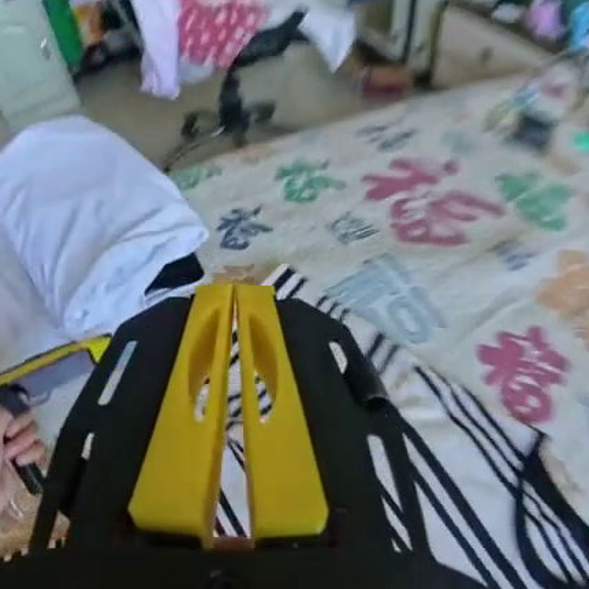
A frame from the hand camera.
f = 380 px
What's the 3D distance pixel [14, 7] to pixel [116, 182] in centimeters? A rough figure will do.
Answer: 204 centimetres
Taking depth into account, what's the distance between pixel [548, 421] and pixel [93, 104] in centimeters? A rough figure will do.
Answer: 259 centimetres
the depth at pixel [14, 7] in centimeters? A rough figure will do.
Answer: 135 centimetres
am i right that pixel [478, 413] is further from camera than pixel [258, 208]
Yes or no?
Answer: No
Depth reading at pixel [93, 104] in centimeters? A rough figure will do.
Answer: 201 centimetres
